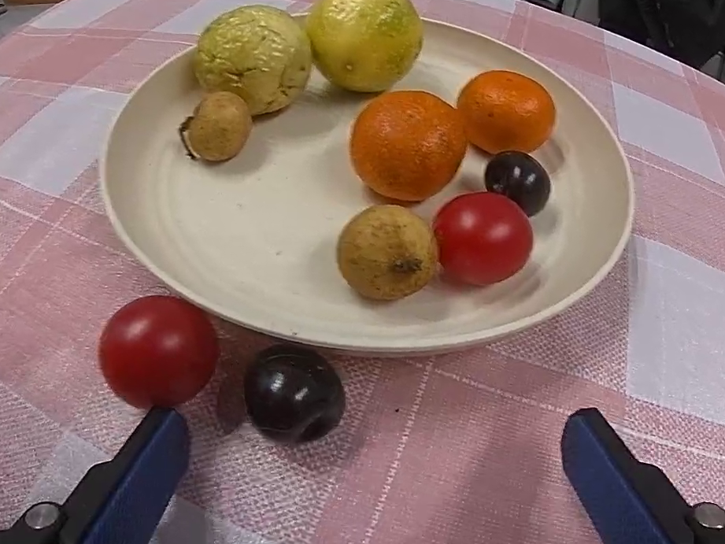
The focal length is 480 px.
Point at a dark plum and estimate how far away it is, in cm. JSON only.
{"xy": [519, 183], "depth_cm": 15.4}
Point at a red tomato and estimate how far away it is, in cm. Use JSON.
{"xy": [483, 238], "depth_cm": 13.1}
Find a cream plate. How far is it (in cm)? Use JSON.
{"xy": [212, 246], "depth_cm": 15.2}
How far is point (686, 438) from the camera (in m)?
0.124
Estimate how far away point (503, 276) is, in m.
0.136
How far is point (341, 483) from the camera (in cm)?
11.3
